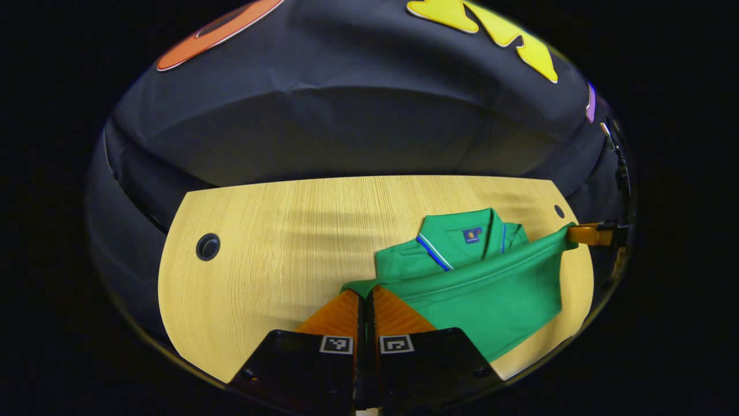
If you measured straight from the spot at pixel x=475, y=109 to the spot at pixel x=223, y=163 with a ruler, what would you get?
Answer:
Close to 37.7 centimetres.
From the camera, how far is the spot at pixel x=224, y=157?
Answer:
20.1 centimetres from the camera.
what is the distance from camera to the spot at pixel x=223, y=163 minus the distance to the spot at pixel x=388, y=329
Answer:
Close to 13.0 centimetres.
